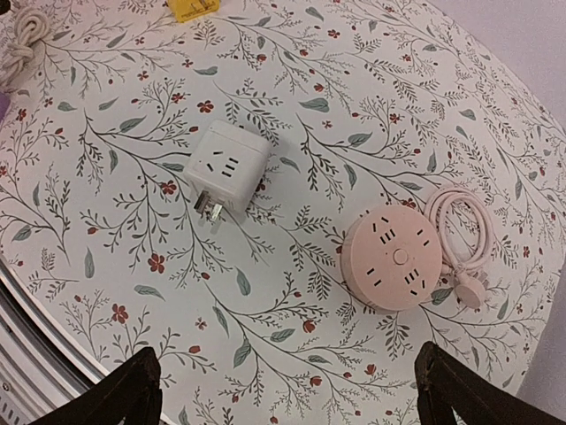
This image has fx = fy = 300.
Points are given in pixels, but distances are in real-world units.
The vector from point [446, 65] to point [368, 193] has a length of 26.1 centimeters.
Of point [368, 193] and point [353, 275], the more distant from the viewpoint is point [368, 193].
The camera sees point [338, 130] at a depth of 31.8 centimeters.
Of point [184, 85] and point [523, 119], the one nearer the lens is point [184, 85].
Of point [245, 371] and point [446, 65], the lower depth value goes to point [245, 371].
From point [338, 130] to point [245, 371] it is 26.3 centimeters.
